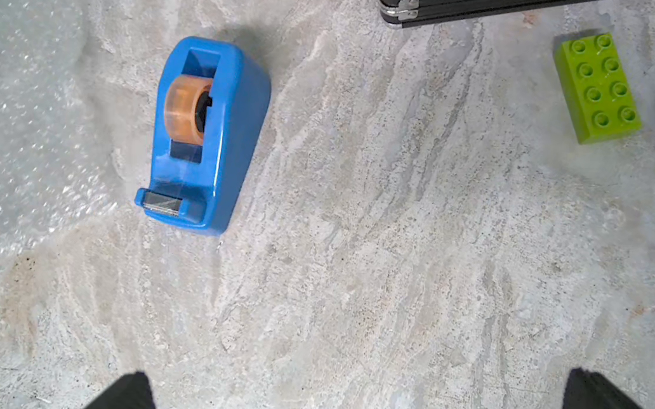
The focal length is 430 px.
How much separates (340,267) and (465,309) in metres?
0.085

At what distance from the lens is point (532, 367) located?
27.1cm

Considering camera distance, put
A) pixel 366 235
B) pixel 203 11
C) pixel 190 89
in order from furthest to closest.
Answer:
pixel 203 11 → pixel 366 235 → pixel 190 89

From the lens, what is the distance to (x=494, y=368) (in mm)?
274

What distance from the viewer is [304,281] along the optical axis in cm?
29.6

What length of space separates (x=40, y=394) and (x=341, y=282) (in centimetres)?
21.2

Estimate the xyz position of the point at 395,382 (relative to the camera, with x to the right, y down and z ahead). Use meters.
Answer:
(0.044, 0.103, 0.281)

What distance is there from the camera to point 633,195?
27.3 centimetres

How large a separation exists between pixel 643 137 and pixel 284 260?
0.256 metres

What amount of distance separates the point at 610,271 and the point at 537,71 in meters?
0.134

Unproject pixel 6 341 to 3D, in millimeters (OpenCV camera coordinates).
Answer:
(-220, 86, 318)

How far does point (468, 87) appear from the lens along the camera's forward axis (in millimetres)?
297

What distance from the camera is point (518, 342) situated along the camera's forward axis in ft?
0.898

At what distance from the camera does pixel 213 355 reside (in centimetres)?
29.8

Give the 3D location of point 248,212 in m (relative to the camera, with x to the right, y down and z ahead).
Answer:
(-0.054, 0.004, 0.308)

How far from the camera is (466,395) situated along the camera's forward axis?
0.900ft

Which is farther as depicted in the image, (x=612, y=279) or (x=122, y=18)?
(x=122, y=18)

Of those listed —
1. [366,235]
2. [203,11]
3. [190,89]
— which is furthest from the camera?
[203,11]

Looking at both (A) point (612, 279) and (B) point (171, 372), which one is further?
(B) point (171, 372)

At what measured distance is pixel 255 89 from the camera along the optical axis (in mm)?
294

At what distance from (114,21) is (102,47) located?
0.022 metres

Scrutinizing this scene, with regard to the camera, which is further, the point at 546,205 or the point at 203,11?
the point at 203,11

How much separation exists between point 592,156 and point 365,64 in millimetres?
168
